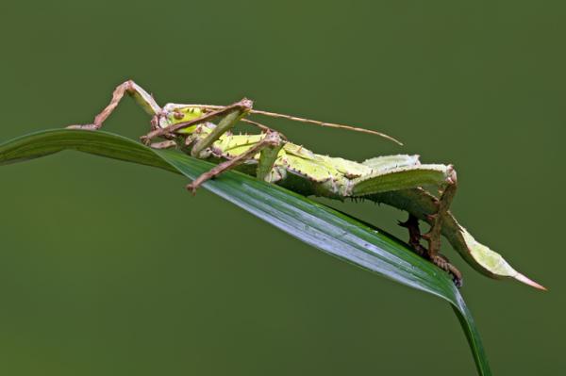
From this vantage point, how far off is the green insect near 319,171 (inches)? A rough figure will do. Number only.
14
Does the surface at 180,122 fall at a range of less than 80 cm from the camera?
yes
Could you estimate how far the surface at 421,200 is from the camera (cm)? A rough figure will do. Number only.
36
